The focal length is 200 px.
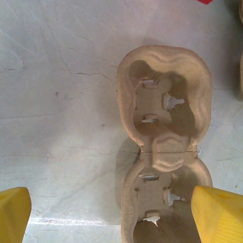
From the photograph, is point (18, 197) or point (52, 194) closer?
point (18, 197)

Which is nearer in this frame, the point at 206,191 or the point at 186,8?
the point at 206,191

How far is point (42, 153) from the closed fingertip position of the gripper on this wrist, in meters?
0.130

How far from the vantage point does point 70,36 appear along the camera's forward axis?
0.712 ft

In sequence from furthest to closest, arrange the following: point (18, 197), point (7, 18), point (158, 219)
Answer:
point (158, 219), point (7, 18), point (18, 197)

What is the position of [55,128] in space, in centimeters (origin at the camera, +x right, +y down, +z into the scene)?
(-6.9, 0.7, 20.4)

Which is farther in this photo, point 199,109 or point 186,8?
point 186,8

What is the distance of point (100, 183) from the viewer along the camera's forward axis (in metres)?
0.218

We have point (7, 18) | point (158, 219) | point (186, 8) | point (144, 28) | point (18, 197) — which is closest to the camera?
point (18, 197)

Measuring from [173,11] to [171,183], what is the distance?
22.6 centimetres

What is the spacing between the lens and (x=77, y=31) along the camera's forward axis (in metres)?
0.220

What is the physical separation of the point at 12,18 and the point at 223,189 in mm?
332

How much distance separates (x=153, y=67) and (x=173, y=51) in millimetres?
25

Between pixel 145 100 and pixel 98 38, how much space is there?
0.299 feet

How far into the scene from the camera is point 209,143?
0.910 ft

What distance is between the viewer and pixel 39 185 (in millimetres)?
195

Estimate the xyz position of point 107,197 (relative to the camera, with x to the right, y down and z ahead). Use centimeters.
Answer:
(-1.6, 8.4, 22.0)

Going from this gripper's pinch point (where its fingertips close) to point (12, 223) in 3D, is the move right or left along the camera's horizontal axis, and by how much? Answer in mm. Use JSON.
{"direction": "left", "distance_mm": 38}

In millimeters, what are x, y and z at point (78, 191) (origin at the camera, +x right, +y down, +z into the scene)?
(-46, 74, 209)

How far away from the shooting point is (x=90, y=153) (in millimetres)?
217

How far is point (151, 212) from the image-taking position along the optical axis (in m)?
0.232

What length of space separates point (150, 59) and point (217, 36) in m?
0.158

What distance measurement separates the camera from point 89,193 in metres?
0.213

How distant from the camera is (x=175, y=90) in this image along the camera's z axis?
0.243 metres

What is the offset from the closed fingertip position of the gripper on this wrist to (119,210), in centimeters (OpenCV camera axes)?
(0.2, 6.5, 13.1)

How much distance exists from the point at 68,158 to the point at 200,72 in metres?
0.167

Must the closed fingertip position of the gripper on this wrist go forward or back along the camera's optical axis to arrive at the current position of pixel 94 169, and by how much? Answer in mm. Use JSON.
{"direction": "forward", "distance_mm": 124}
